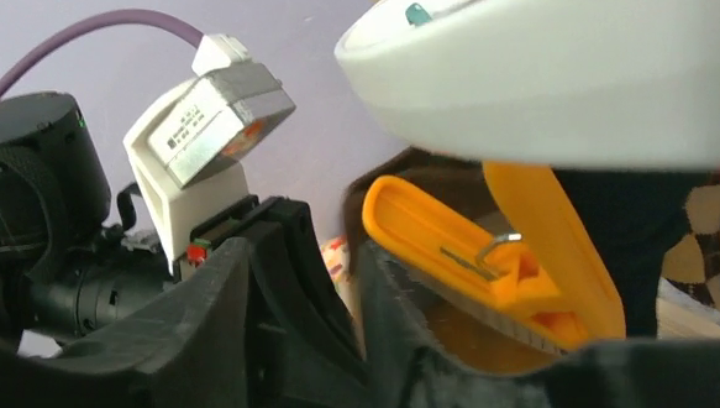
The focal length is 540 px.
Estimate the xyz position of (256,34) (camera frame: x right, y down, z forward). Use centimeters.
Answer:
(-13.5, -22.0, 67.4)

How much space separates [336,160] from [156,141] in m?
0.610

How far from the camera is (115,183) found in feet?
2.049

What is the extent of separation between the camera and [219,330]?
0.099 meters

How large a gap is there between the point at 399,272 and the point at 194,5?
0.603 metres

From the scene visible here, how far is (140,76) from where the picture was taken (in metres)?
0.609

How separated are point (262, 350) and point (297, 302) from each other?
0.025 metres

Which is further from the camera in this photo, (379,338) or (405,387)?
(379,338)

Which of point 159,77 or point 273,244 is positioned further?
point 159,77

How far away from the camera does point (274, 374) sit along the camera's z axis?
0.214 meters

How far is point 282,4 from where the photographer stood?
68.5cm

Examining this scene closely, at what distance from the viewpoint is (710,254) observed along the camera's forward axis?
366 mm

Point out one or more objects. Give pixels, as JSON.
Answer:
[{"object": "hanger", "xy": [558, 242]}]

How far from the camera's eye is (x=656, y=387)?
35 mm

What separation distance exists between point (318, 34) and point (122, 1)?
25.8 centimetres

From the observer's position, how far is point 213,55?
186 millimetres

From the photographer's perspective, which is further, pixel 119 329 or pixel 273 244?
pixel 273 244

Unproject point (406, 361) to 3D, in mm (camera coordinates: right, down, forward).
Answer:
(7, 23, 81)
